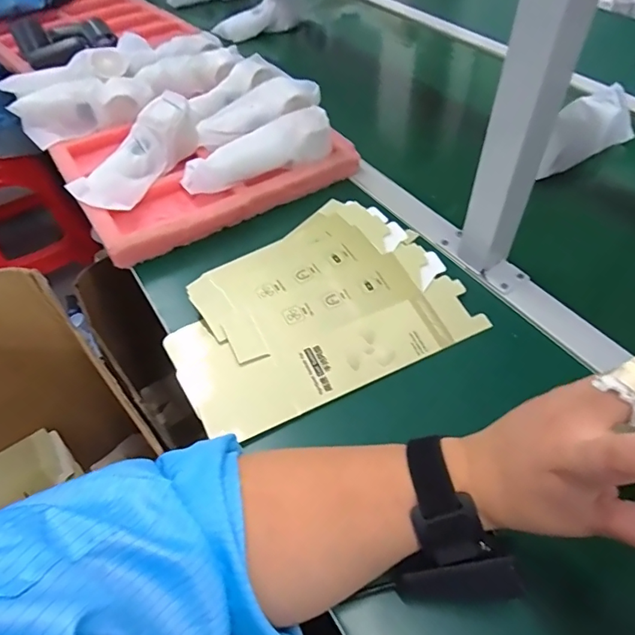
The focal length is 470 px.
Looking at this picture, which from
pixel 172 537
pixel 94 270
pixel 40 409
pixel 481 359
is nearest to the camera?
pixel 172 537

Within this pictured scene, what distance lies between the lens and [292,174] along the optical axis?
0.580 meters

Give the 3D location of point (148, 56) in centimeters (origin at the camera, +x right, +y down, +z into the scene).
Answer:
(-26.0, -40.2, 72.5)

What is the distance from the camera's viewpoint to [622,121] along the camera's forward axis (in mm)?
623

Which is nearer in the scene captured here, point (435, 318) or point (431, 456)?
point (431, 456)

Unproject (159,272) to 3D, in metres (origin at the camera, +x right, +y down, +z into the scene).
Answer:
(-0.180, -0.052, 0.538)

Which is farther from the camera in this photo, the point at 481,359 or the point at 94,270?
the point at 94,270

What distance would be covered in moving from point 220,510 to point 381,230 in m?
0.338

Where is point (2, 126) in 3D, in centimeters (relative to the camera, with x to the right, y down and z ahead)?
(-76.5, -46.3, 114.3)

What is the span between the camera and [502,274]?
1.623ft

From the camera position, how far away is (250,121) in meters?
0.625

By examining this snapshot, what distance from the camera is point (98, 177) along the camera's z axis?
22.05 inches

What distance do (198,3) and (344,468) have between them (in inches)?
46.92

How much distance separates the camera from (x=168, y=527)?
0.886ft

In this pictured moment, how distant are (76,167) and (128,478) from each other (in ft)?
1.640

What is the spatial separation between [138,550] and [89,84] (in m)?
0.644

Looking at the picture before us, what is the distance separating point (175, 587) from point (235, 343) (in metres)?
0.216

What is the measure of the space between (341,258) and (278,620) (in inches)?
12.62

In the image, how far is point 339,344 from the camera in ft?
1.417

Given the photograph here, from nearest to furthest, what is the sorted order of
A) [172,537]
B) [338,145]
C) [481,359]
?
[172,537], [481,359], [338,145]

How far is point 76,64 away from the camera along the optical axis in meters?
0.695

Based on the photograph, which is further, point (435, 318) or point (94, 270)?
point (94, 270)

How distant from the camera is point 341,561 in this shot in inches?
11.13
